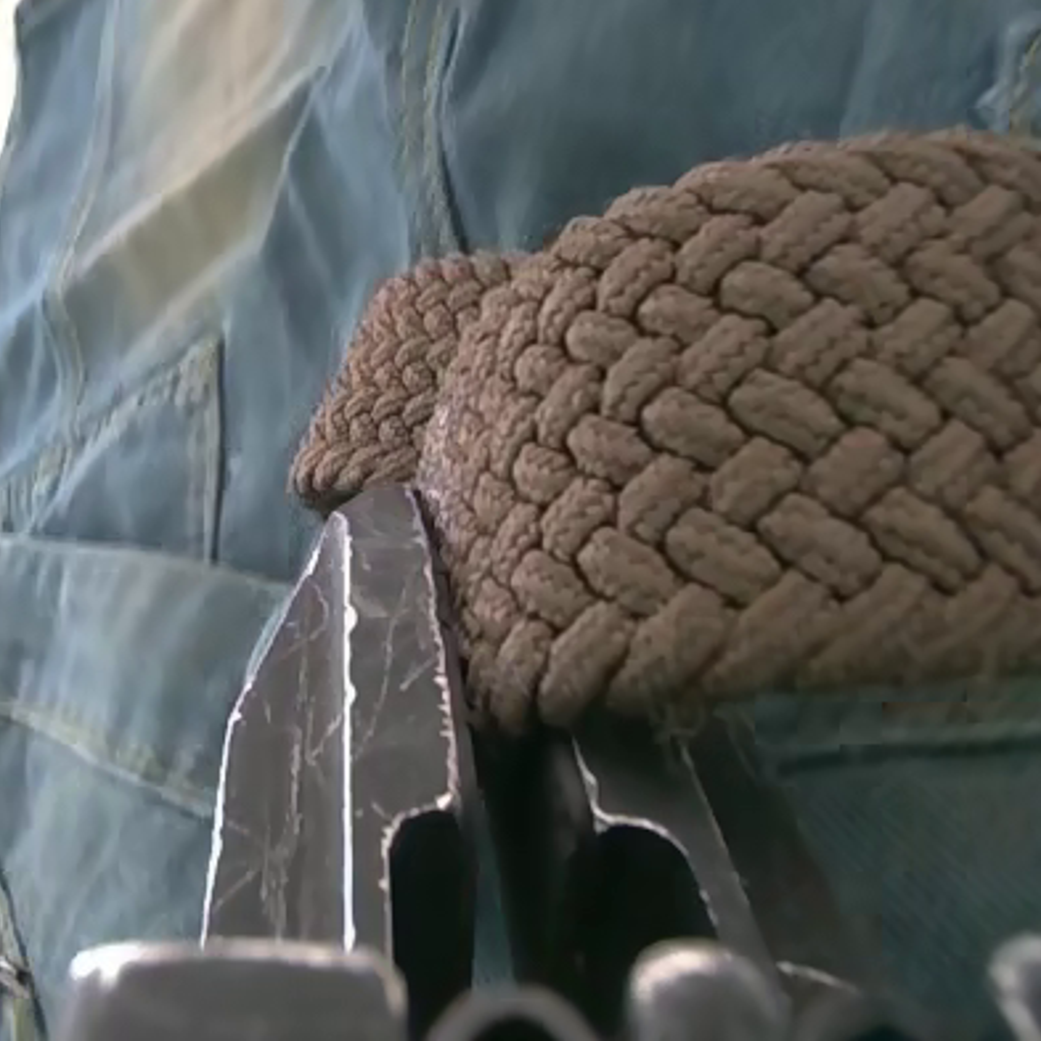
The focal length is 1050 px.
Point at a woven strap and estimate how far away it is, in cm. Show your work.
Pixel: (817, 417)
Opposite edges: (733, 163), (787, 690)
Size in the image = sqrt((787 - 733)**2 + (690 - 163)**2) = 530 px
Physical size ~ 3.3 cm
Depth = focal length * physical size / size in the image = 1050 * 3.3 / 530 = 6.5 cm
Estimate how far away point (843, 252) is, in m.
0.065
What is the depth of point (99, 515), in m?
0.273
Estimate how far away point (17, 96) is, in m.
0.430
